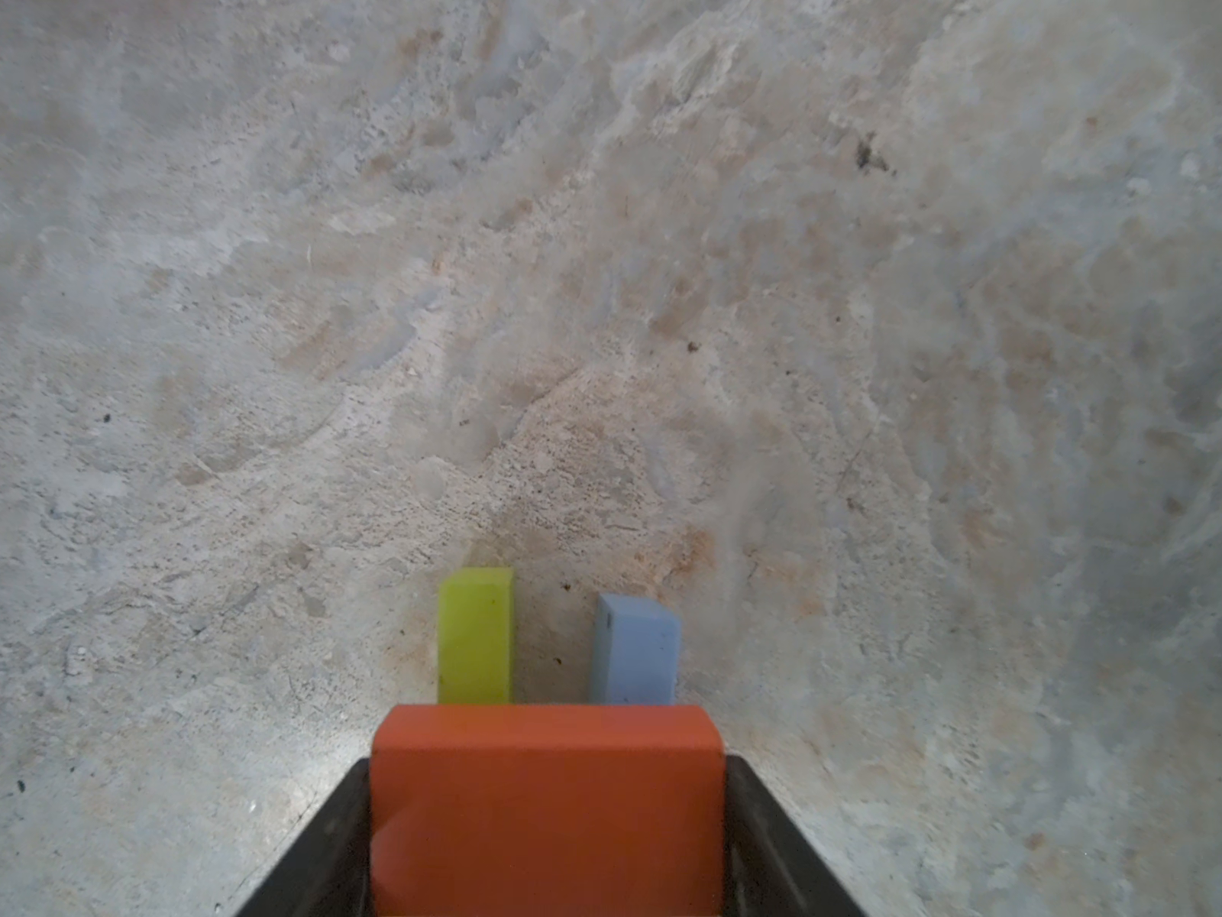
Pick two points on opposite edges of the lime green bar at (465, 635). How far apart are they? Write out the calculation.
Physical span ≈ 1.6 cm
Endpoints: (438, 635), (513, 635)
Apparent span = 513 - 438 = 75 px
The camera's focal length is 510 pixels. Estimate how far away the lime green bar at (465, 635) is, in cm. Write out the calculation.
Distance = focal length × physical span / apparent span = 510 × 1.6 / 75 = 10.9 cm
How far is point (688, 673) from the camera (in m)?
0.137
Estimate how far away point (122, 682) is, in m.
0.134
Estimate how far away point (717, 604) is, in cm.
13.8
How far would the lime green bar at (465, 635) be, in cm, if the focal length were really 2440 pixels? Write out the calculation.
Distance = focal length × physical span / apparent span = 2440 × 1.6 / 75 = 52.1 cm
